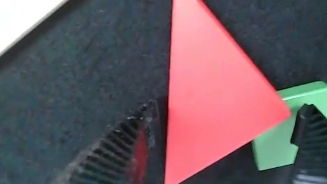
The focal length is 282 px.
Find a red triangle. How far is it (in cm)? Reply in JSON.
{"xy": [209, 95], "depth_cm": 11.5}
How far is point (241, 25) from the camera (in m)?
0.11
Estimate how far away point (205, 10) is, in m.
0.10
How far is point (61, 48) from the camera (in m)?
0.11
